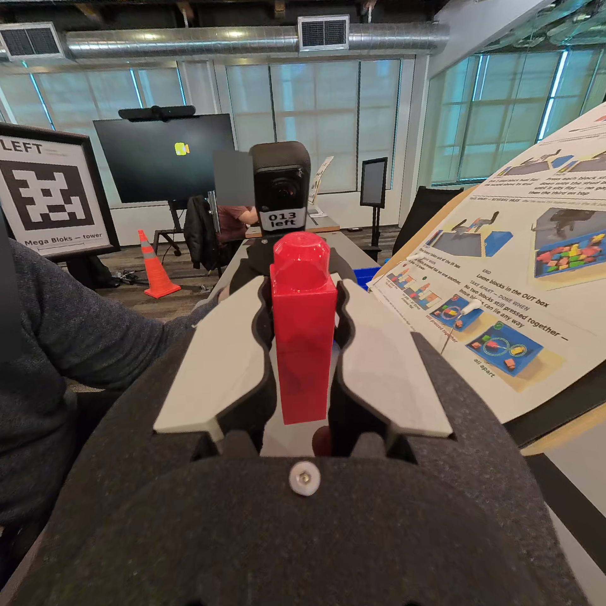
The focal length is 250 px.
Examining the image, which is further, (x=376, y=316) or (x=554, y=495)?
(x=554, y=495)

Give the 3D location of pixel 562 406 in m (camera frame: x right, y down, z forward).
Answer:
(0.165, 0.065, 0.162)

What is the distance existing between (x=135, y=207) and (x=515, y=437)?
6.044m

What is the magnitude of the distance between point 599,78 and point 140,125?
7.151 meters

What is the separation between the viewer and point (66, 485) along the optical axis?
2.00 inches

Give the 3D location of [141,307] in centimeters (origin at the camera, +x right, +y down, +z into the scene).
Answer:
(-164.8, 5.0, 260.0)

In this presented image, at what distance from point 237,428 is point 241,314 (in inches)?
1.70

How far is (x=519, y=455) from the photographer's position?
0.187 ft

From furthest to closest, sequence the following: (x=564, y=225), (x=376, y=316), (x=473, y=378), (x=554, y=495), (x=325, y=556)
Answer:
(x=554, y=495), (x=564, y=225), (x=473, y=378), (x=376, y=316), (x=325, y=556)

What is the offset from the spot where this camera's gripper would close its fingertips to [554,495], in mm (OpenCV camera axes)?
(288, 231, 149)

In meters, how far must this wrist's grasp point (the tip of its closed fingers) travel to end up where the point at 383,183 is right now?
1.909

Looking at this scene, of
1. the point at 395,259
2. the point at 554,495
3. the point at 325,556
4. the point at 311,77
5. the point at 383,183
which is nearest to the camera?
the point at 325,556

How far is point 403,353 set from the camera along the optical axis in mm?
83

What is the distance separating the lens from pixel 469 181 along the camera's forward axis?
498.1 centimetres

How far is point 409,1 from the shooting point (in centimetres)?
356.0

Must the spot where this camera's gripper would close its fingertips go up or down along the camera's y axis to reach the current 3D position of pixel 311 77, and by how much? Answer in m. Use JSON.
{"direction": "up", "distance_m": 3.822}

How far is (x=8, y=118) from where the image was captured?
4.163 meters

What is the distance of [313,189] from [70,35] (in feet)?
13.374

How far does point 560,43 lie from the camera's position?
3842 mm

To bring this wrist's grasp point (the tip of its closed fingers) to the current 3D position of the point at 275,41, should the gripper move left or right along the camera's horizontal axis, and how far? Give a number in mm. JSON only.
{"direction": "left", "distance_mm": 387}

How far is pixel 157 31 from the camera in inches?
133.24

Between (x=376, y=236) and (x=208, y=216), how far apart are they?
1515 mm

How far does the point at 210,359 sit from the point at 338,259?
0.172 meters

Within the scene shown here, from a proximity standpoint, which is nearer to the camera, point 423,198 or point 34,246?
point 34,246

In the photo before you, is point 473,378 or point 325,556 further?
point 473,378

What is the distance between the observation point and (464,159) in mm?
4826

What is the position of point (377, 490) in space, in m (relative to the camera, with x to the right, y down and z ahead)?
(0.014, 0.035, 0.048)
